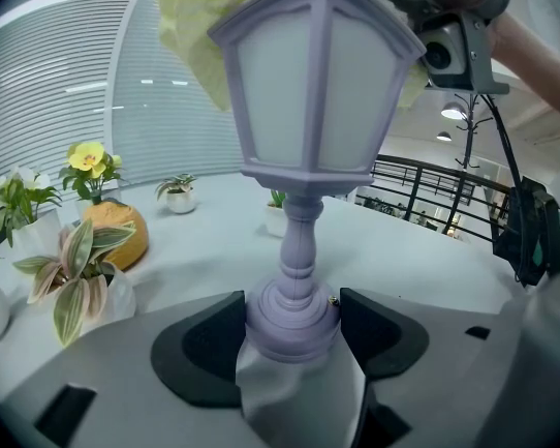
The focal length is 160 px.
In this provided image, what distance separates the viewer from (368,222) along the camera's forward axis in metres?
0.285

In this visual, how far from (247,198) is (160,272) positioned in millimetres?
282

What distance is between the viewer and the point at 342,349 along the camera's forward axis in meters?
0.094

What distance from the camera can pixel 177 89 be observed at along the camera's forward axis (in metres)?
0.463

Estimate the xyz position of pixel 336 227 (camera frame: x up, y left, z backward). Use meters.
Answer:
(-0.006, -0.100, -0.265)

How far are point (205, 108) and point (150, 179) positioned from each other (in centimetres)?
39.6

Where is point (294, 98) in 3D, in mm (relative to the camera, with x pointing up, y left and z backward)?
(35, -4, -35)

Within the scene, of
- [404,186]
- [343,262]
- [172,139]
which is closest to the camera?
[343,262]

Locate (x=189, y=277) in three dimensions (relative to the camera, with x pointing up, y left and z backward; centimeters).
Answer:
(-5.6, 9.3, -14.7)

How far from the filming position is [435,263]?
165 millimetres

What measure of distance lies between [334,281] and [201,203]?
33.3 centimetres

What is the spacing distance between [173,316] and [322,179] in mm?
80

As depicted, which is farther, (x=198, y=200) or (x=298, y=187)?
(x=198, y=200)

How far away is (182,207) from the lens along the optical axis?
0.277 metres

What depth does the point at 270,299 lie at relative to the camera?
9.2cm

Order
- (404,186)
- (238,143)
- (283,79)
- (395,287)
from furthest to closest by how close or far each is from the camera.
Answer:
(404,186)
(238,143)
(395,287)
(283,79)

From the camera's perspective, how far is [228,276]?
0.506 feet

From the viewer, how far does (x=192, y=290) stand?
0.134 metres

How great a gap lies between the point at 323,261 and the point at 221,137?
764 mm

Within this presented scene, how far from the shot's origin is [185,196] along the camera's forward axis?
0.888ft

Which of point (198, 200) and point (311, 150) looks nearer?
point (311, 150)

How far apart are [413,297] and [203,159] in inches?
32.98

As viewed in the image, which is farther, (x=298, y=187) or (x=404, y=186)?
(x=404, y=186)
